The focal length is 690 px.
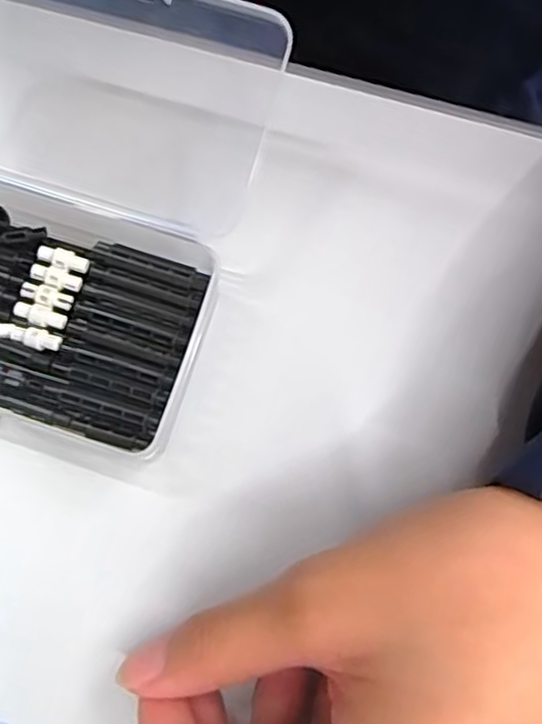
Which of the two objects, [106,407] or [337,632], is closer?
[337,632]

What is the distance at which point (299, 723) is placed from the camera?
0.603 ft

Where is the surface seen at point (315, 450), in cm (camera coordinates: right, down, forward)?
(1.3, 2.7, 21.5)

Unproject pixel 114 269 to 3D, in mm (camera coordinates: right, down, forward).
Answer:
(-47, -28, 205)

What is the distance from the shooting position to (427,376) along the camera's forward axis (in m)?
0.220

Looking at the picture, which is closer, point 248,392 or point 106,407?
point 106,407

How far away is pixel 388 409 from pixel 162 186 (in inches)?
4.13

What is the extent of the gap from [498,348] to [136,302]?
0.114 m

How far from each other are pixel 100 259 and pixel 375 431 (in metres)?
0.099

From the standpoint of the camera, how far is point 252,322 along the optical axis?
22.4 centimetres

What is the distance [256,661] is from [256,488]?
2.29 inches

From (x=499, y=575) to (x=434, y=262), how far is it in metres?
0.112

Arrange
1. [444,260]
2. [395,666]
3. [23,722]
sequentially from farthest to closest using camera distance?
1. [444,260]
2. [23,722]
3. [395,666]

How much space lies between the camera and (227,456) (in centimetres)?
21.5

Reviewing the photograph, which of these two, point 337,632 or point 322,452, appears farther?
point 322,452

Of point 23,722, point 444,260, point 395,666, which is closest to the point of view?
point 395,666

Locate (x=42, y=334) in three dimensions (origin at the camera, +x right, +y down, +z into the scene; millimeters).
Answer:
(-68, -8, 203)

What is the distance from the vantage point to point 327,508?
0.211m

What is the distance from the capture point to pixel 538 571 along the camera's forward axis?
14.8 cm

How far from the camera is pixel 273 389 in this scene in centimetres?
22.0

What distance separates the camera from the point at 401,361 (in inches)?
8.70

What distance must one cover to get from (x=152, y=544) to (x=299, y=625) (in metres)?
0.065

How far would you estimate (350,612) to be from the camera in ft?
0.501
